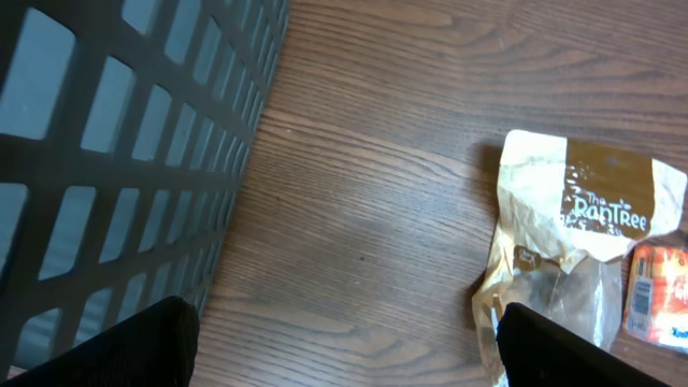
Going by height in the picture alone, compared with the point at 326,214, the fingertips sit lower.
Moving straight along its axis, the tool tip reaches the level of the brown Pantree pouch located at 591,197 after 15.0 centimeters.
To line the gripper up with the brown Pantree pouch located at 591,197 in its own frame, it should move 17.6 centimeters right and 3.8 centimeters down.
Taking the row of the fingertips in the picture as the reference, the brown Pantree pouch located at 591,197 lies above it.
